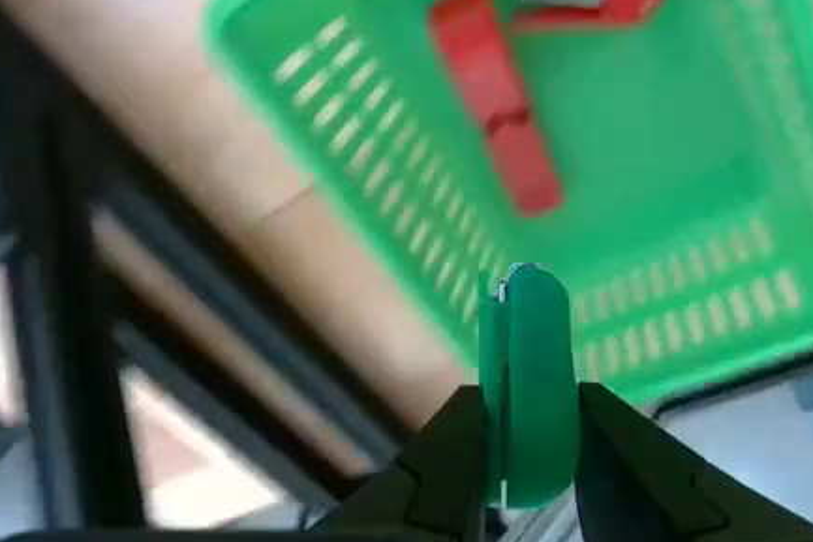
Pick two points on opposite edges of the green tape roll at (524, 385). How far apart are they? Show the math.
Real span ≈ 1.4 cm
Edges: (481, 389), (577, 383)
Span in pixels = sqrt((577 - 481)^2 + (389 - 383)^2) = 96 px
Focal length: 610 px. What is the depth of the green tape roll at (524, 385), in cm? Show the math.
Distance from the camera = focal length * real span / span in pixels = 610 * 1.4 / 96 = 8.9 cm
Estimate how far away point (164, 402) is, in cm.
30.8
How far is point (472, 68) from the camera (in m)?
0.18
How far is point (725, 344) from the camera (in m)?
0.19
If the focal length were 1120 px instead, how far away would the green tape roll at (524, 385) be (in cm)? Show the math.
Distance from the camera = focal length * real span / span in pixels = 1120 * 1.4 / 96 = 16.3 cm
